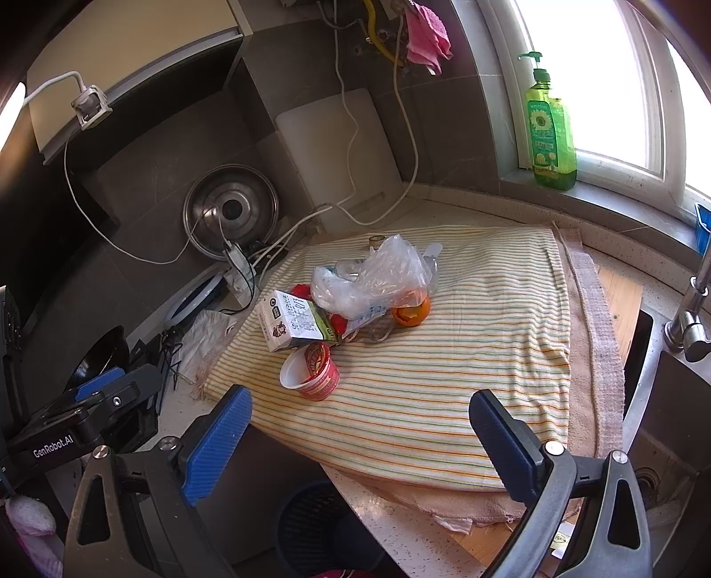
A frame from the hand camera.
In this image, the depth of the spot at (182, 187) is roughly 63.2cm.
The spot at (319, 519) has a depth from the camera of 53.1cm.
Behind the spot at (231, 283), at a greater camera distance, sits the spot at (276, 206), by 16.7cm.
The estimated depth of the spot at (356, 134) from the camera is 58.7cm.
